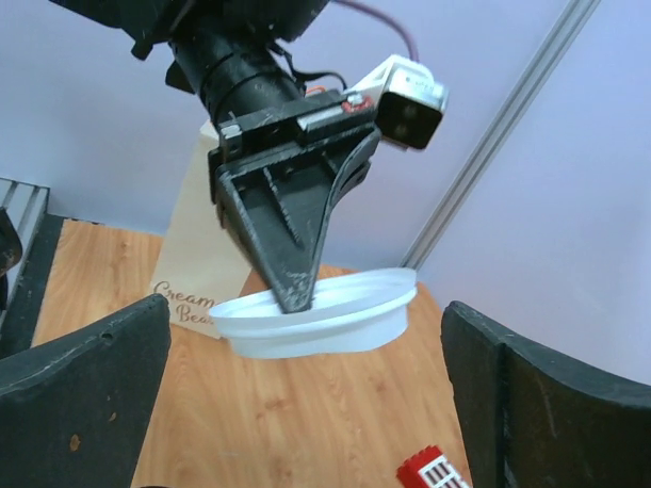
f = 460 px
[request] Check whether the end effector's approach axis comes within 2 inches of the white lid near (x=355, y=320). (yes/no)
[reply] Yes.
